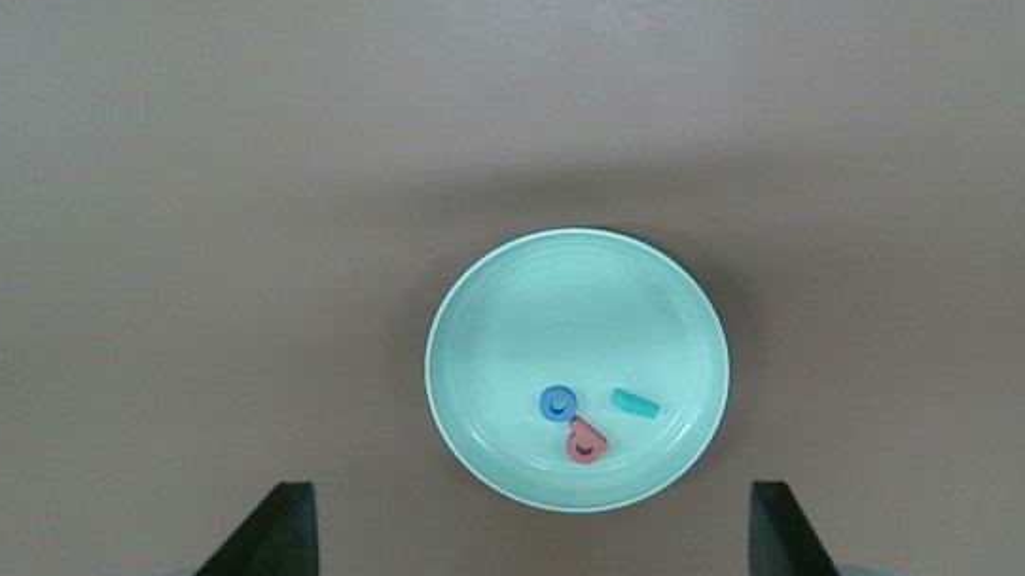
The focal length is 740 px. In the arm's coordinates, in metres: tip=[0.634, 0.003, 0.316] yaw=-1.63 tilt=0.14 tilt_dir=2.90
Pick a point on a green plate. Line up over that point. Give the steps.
Green plate: at (539, 319)
Where the gripper would land: (578, 202)
Offset right in the picture ≈ -0.028 m
Offset up in the picture ≈ -0.078 m
Picture right, in the arm's axes = (cos(yaw), sin(yaw)) = (cos(-1.63), sin(-1.63)) = (-0.059, -0.998)
Picture up, in the arm's axes = (-sin(yaw), cos(yaw)) = (0.998, -0.059)
Move = offset right × picture right + offset up × picture up = -0.028 × (-0.059, -0.998) + (-0.078) × (0.998, -0.059) = (-0.076, 0.033) m
Goal = tip + move = (0.634, 0.003) + (-0.076, 0.033) = (0.558, 0.036) m
Length of the move = √((-0.076)² + 0.033²) = 0.083 m
Already lined up (within 0.02 m)? 0.083 ≥ 0.02, so no
